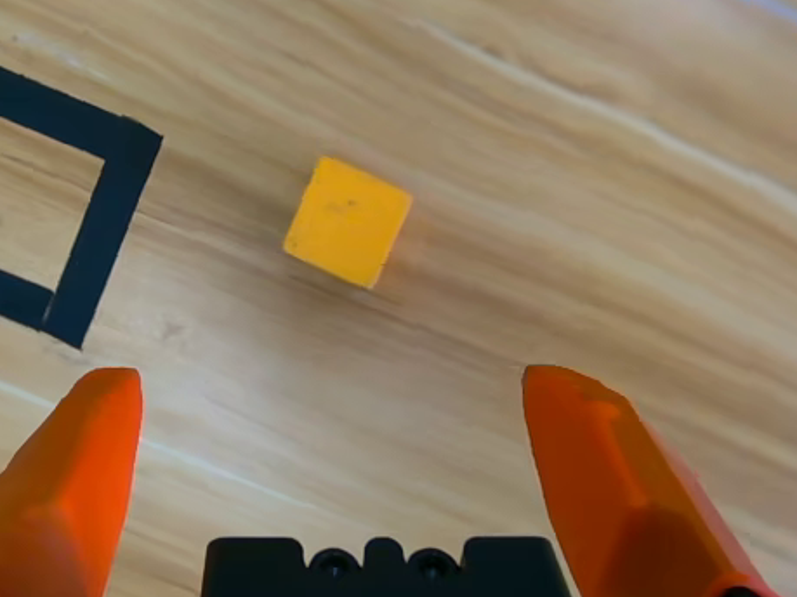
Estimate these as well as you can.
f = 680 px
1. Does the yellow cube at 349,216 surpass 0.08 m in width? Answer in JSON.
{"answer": false}
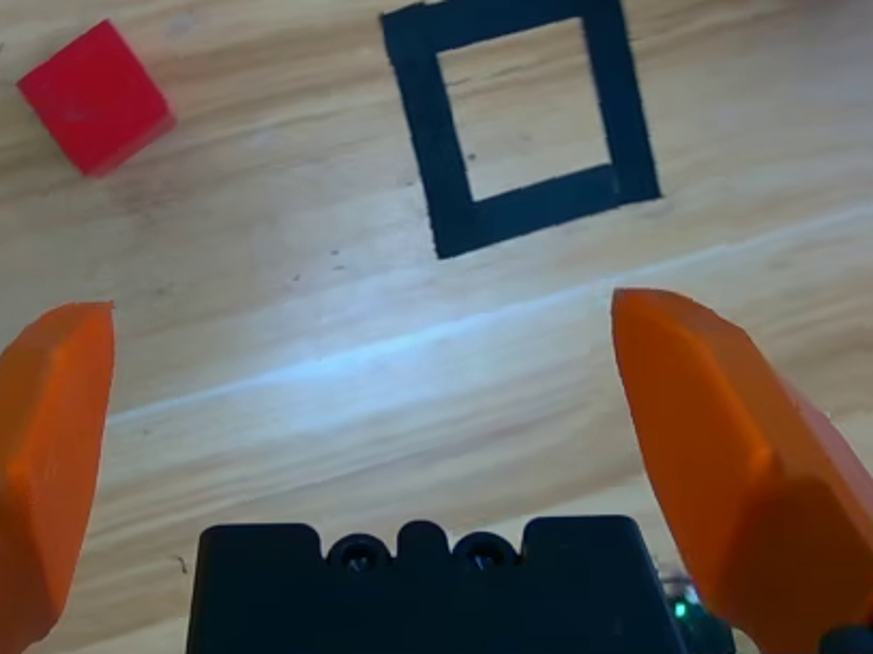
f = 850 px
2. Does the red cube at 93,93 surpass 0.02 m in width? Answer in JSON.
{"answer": true}
